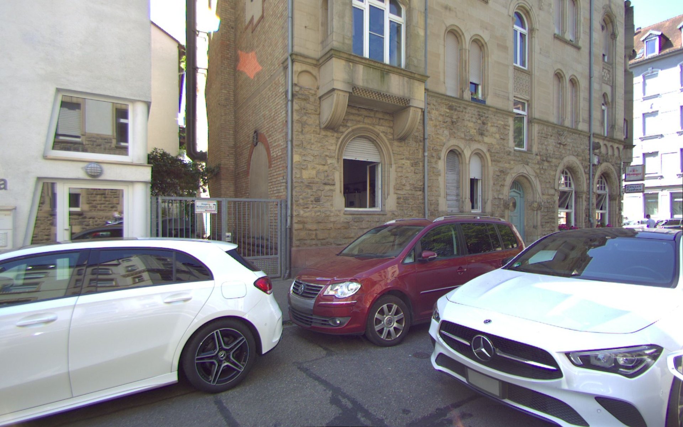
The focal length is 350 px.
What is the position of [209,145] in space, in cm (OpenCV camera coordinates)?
(-550, -276, 1433)

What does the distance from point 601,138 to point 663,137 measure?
21.3 meters

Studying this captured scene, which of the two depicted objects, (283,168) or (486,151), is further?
(486,151)

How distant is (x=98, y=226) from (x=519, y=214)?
1545cm

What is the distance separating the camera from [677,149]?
101 ft

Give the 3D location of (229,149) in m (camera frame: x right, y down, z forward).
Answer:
(-4.34, -2.43, 13.25)

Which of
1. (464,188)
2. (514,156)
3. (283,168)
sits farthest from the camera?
(514,156)

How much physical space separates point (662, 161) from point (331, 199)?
120 ft

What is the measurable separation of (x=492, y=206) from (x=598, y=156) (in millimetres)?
8827

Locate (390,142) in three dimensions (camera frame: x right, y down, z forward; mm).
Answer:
(1354, -2092, 10329)

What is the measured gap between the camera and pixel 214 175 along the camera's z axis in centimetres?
1366

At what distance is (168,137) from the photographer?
21020 millimetres

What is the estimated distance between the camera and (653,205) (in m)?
32.0

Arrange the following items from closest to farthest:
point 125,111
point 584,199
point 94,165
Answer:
point 94,165 < point 125,111 < point 584,199

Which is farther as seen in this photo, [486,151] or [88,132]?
[486,151]

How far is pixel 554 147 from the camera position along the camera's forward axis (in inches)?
598

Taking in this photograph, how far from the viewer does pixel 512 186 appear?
560 inches

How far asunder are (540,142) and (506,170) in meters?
2.66

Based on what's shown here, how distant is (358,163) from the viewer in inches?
570

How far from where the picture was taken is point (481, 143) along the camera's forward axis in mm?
12636

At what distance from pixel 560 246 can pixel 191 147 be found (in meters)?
14.5

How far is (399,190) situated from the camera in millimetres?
10524
